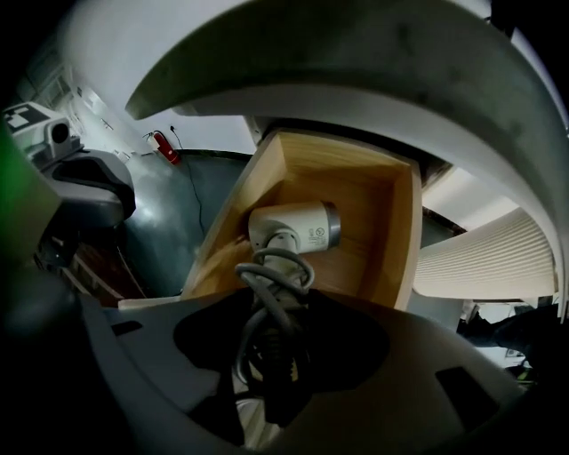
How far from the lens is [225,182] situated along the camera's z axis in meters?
1.157

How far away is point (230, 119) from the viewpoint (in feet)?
2.502

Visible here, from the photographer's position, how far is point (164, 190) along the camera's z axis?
4.379ft

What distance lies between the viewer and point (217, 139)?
1.013 meters

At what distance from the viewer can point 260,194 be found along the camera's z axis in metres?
0.198

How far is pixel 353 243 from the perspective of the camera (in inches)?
8.43

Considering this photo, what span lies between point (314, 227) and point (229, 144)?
124.9cm

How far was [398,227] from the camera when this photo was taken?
0.470 feet

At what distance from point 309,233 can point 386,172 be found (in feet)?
0.521

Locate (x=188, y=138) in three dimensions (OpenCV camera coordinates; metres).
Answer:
(-0.977, -0.904, 1.071)

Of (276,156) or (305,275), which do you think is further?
(276,156)

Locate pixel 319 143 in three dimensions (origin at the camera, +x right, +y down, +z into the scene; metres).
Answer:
(0.054, -0.120, 0.175)

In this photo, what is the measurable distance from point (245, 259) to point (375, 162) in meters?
0.257

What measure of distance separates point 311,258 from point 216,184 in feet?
4.108

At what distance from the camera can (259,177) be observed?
0.591 ft

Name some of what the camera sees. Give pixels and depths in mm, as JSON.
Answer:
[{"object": "wooden drawer", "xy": [392, 221], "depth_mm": 164}]

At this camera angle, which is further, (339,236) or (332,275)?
(332,275)

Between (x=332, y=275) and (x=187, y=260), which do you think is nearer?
(x=332, y=275)
